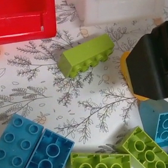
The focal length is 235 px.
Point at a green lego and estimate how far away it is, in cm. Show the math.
Position in the image: (86, 54)
Opposite edges: (59, 70), (112, 40)
Apparent span = √((112 − 59)² + (70 − 40)²) = 61 px
Real span ≈ 7.2 cm
Distance from the camera = focal length × real span ÷ apparent span = 235 × 7.2 ÷ 61 = 27.7 cm
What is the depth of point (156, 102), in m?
0.282
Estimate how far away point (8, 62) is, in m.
0.258
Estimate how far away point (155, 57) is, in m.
0.208
